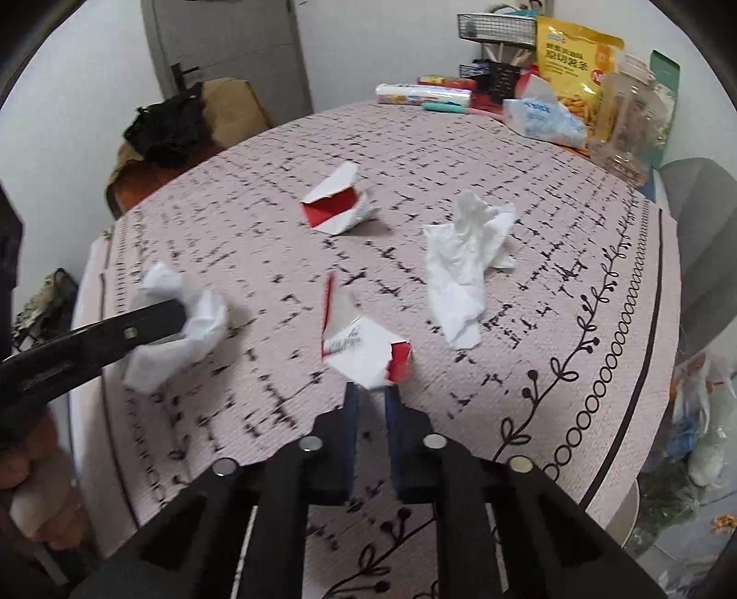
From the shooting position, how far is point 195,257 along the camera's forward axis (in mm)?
217

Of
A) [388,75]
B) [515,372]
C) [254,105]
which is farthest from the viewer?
[388,75]

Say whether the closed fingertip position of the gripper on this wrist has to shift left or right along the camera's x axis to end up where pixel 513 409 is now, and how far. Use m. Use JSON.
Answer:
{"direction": "right", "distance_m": 0.070}

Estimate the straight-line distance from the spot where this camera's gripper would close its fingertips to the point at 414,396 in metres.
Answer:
0.021

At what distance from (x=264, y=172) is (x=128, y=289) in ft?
0.698

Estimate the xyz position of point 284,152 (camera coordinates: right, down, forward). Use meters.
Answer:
(-0.119, -0.234, 0.343)

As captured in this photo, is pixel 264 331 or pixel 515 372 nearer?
pixel 515 372

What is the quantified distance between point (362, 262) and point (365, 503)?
144 mm

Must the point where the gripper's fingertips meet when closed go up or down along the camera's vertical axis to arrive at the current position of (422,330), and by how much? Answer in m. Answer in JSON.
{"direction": "up", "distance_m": 0.029}

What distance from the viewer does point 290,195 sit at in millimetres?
257

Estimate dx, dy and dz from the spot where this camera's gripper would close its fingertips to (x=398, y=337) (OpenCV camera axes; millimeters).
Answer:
(15, -25, 21)

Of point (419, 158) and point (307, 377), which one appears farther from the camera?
point (419, 158)

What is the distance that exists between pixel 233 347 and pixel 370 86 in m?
1.462

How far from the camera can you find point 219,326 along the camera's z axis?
13.7 centimetres

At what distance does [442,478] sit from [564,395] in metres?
0.102

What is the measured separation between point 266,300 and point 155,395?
10.0 cm

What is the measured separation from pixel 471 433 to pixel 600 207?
0.969ft

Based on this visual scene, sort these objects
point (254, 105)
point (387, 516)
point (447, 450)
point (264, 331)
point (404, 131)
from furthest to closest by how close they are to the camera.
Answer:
point (254, 105) → point (404, 131) → point (264, 331) → point (387, 516) → point (447, 450)

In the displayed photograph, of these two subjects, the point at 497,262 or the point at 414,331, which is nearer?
the point at 414,331

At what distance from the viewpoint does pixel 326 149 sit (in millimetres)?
323

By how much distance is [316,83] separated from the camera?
1285 millimetres

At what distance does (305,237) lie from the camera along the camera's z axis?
0.210 m

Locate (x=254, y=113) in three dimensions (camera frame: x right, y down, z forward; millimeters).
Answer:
(-293, -520, 545)

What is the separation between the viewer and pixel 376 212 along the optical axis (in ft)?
0.712

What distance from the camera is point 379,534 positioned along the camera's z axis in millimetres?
94

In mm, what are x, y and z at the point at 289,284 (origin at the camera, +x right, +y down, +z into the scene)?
(-53, -21, 182)

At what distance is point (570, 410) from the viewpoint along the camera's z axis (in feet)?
0.374
